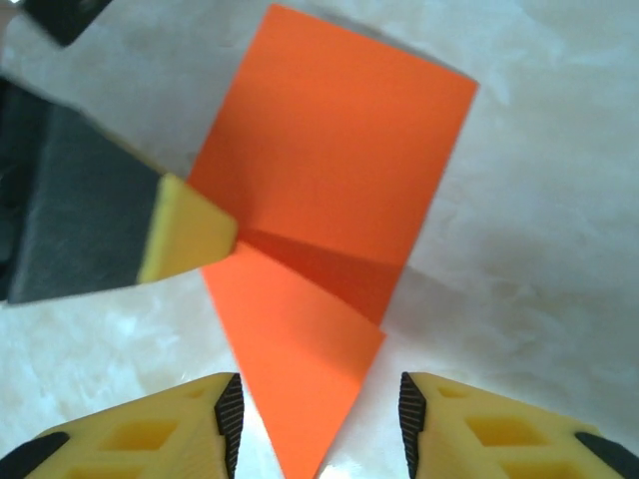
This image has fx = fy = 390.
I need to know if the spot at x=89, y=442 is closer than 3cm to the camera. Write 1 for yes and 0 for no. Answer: 0
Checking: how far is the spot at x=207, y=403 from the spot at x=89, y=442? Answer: 2.0cm
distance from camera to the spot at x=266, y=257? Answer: 15.9cm
